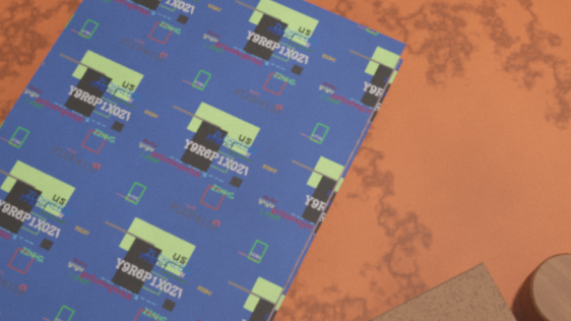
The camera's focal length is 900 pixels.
camera depth of the cylinder at 564,296 (meters): 0.390
spatial distance pixel 228,312 to the cylinder at 564,296 (meters): 0.149
depth of pixel 178,130 (meters): 0.433
pixel 185,229 depth (from camera) (meters): 0.417
pixel 66,245 distance to camera (meters): 0.417
pixel 228,312 depth (from camera) (meters): 0.403
